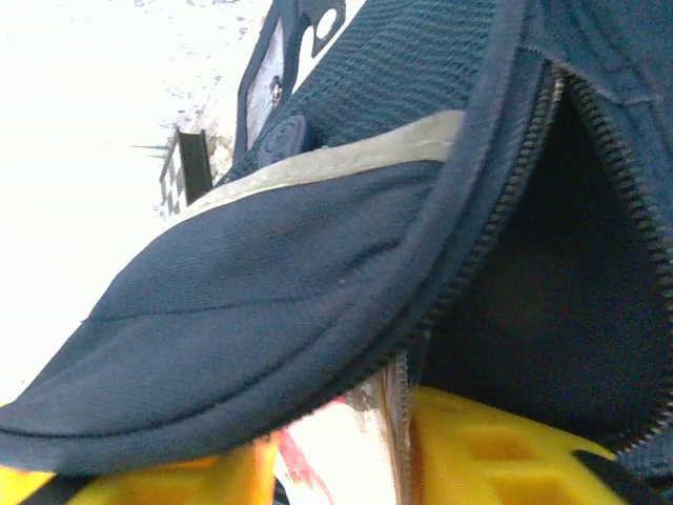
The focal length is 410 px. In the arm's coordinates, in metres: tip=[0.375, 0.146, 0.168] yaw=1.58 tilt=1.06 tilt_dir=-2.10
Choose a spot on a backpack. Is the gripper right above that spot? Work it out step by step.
Backpack: pixel (328, 251)
Spot straight below the gripper: (342, 408)
Offset right in the image ≈ 0.024 m (measured in the arm's xy plane; from this camera angle, the point appears left of the landing spot)
Offset up in the image ≈ 0.035 m
Image right, in the arm's axes = (cos(yaw), sin(yaw)) = (cos(1.58), sin(1.58)) = (-0.009, 1.000)
Image up, in the arm's axes = (-sin(yaw), cos(yaw)) = (-1.000, -0.009)
Move = offset right × image right + offset up × image up = 0.024 × (-0.009, 1.000) + 0.035 × (-1.000, -0.009) = (-0.035, 0.024) m
Goal = tip + move = (0.375, 0.146) + (-0.035, 0.024) = (0.340, 0.170) m
Distance to move = √((-0.035)² + 0.024²) = 0.042 m
Lined up (within 0.02 m)? 0.042 ≥ 0.02, so no
